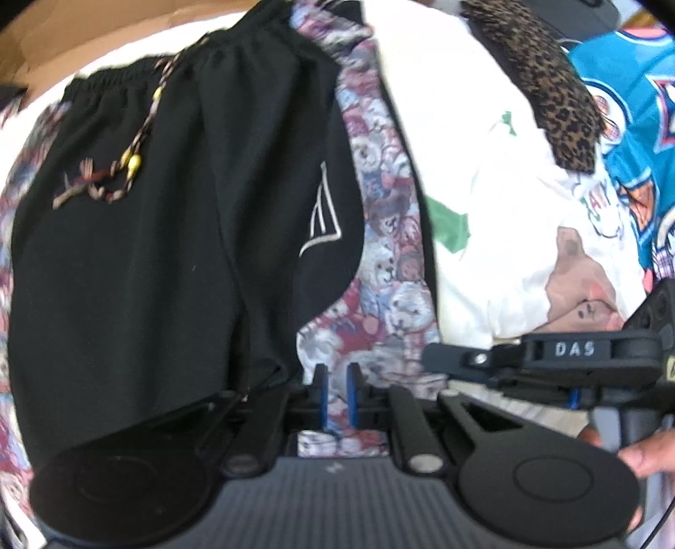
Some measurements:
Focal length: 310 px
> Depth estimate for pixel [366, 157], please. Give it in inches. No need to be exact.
About 8 inches.
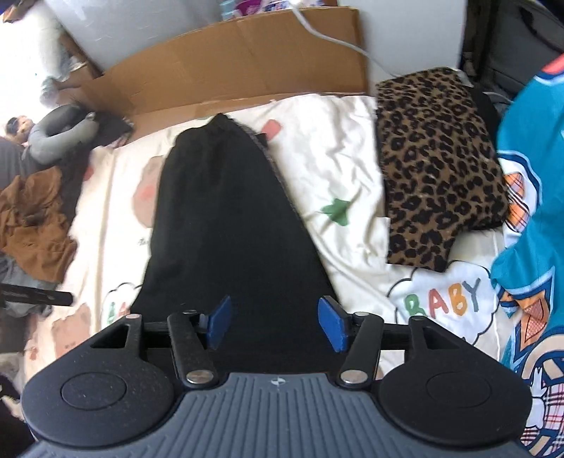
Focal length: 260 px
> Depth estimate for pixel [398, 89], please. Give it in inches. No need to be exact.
About 15 inches.
